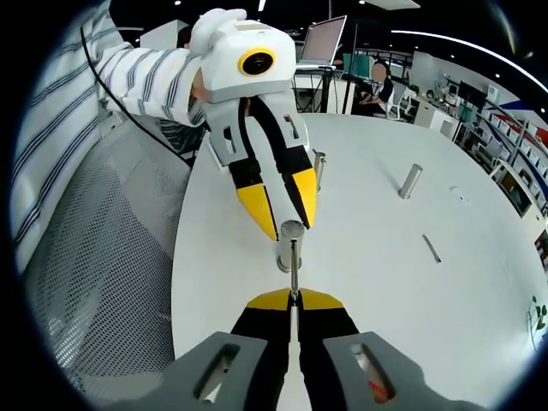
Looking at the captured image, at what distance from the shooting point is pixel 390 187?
0.975ft

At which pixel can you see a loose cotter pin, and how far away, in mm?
(432, 248), 202 mm

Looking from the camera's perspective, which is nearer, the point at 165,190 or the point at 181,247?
the point at 181,247

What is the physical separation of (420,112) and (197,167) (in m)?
3.724

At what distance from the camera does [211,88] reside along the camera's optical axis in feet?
0.352

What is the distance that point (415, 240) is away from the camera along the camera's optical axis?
0.215 m

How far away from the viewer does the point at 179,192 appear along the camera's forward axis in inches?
11.10

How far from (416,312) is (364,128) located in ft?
1.747

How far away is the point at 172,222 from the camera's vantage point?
0.815 ft

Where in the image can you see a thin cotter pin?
(294, 265)

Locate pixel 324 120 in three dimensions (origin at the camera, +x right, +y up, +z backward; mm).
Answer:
(127, 287, -524)

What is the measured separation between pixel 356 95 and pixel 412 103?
1.513 metres

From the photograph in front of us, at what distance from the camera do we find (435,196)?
0.941 feet

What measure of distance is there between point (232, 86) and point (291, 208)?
177 mm

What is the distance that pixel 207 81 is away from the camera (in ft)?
0.335

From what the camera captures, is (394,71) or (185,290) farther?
(394,71)

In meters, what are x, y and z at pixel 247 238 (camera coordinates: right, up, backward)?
(-0.047, -0.035, -0.217)

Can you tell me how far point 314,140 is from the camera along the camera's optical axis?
40.8 centimetres

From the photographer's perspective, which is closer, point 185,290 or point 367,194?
point 185,290

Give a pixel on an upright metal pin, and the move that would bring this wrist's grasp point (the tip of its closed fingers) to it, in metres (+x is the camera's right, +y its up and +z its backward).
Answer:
(292,233), offset (0.002, 0.043, -0.021)
